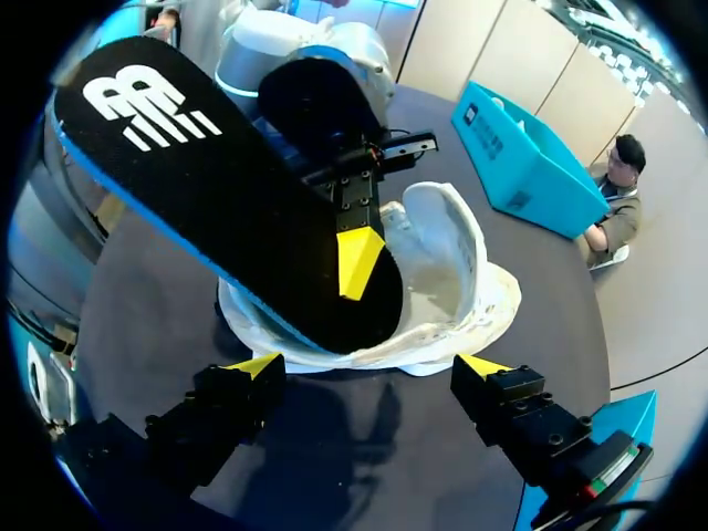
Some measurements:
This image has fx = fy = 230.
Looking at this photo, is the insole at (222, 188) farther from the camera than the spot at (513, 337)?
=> No
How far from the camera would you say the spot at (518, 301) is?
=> About 21.4 centimetres
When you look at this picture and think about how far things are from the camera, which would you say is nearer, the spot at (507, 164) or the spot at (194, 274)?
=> The spot at (194, 274)
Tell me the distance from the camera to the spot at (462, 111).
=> About 45.1 centimetres
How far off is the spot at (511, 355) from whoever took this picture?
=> About 24.3 centimetres
